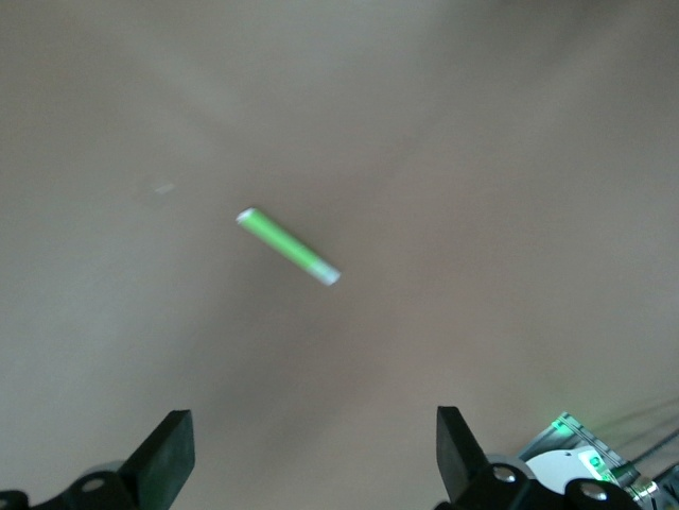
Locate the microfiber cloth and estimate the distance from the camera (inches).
I can't see the microfiber cloth here.
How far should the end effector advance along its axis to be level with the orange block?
I can't see the orange block here.
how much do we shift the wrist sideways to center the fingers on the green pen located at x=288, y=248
Left: 2.1 inches
